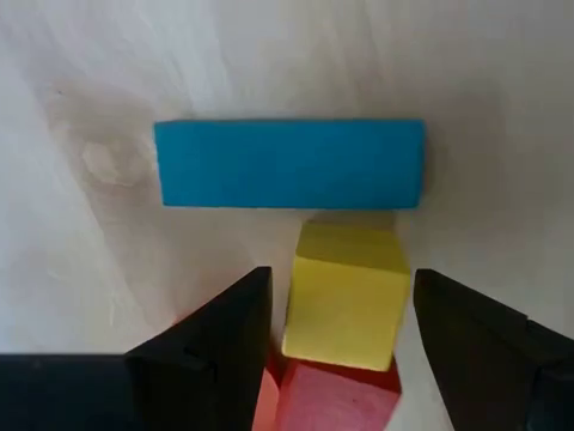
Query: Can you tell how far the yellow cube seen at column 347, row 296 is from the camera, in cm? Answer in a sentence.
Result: In camera coordinates, the yellow cube seen at column 347, row 296 has a depth of 10.2 centimeters.
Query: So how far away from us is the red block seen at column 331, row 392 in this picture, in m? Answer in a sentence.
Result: In this image, the depth of the red block seen at column 331, row 392 is roughly 0.111 meters.
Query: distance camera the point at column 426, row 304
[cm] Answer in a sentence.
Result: The point at column 426, row 304 sits 9.5 centimeters from the camera.
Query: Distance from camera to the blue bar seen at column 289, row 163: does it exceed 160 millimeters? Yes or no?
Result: No.
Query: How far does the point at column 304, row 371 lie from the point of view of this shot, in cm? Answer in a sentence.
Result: The depth of the point at column 304, row 371 is 11.0 centimeters.
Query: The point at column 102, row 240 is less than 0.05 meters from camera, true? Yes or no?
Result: No.
